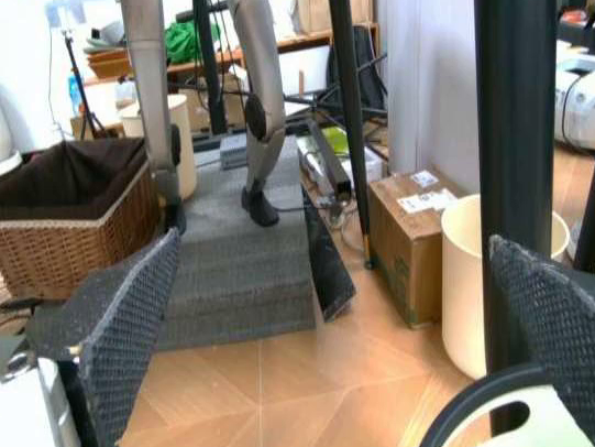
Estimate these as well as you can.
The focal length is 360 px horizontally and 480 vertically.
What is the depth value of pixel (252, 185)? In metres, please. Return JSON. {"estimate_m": 1.120}
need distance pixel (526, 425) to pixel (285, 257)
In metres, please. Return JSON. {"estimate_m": 0.757}
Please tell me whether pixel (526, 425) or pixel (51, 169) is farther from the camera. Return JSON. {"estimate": "pixel (51, 169)"}
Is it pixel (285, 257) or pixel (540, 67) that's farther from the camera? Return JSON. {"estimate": "pixel (285, 257)"}
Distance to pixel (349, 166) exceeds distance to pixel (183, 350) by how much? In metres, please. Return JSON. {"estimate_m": 0.591}
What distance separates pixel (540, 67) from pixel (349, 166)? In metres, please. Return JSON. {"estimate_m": 1.304}
